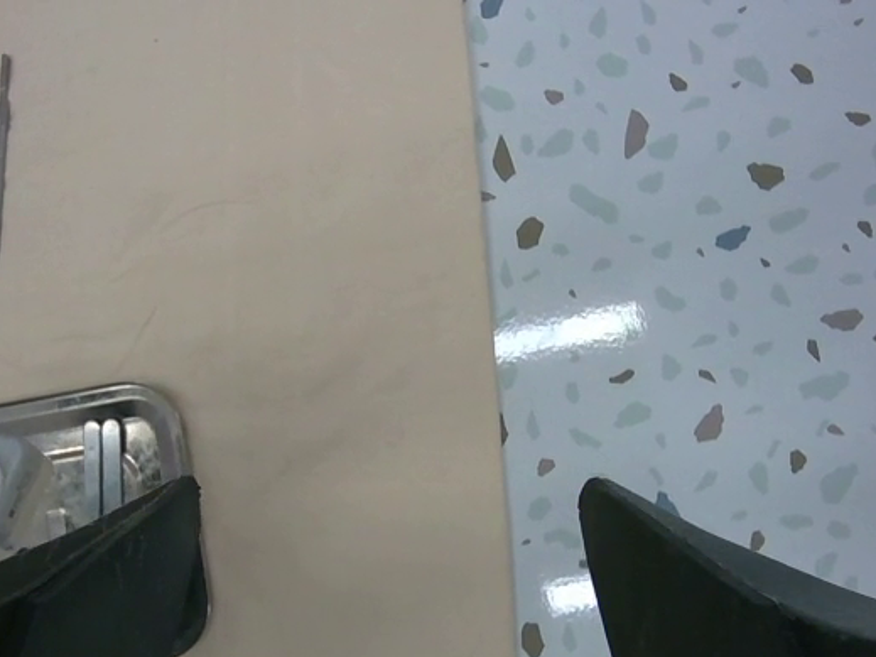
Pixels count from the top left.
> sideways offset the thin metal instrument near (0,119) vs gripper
For the thin metal instrument near (0,119): 246 mm to the left.
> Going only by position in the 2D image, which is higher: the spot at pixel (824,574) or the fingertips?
The fingertips are higher in the 2D image.
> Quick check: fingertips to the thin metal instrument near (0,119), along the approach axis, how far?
324 mm ahead.
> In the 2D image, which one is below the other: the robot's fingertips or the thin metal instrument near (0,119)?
The robot's fingertips appear below the thin metal instrument near (0,119) in the 2D image.
